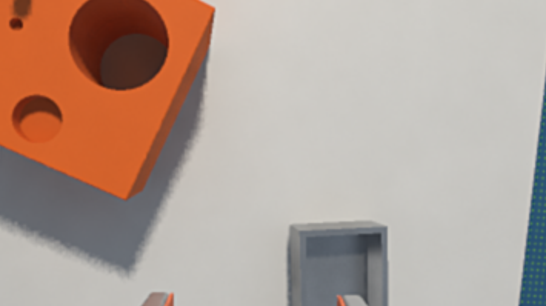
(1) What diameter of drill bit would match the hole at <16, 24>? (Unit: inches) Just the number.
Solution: 0.2
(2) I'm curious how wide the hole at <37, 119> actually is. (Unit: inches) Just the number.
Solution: 0.8
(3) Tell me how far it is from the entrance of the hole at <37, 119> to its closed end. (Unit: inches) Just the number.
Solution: 0.3
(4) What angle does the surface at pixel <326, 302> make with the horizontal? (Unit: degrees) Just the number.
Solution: 0
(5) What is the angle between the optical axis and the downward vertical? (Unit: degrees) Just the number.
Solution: 10
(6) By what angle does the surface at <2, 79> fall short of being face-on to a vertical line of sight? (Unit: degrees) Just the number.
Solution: 0
